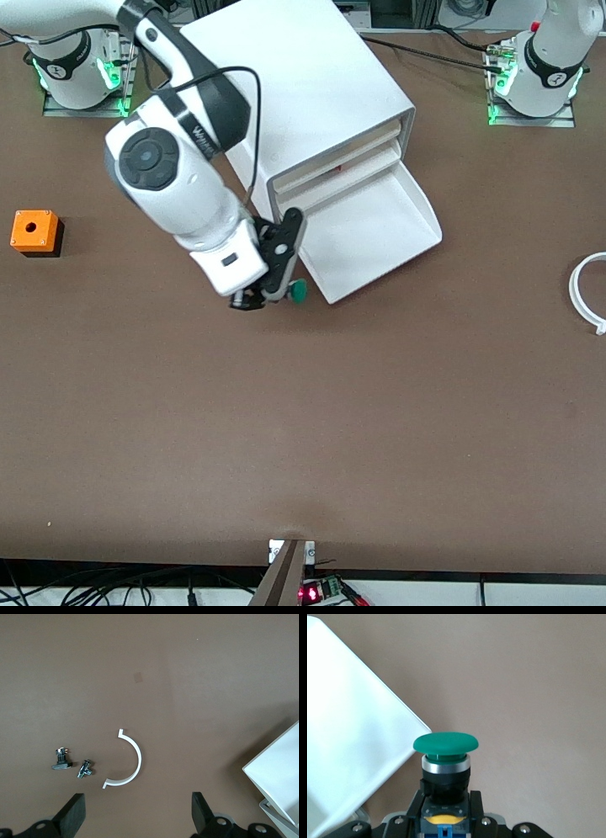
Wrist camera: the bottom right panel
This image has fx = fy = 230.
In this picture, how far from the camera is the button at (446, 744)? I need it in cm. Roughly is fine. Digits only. 13
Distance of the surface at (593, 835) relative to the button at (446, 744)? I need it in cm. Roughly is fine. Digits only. 35
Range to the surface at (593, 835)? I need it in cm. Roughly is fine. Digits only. 35
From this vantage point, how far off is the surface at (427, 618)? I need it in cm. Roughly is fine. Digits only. 43
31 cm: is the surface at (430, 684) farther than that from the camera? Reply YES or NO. YES.
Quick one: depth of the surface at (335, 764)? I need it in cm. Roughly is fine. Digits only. 33
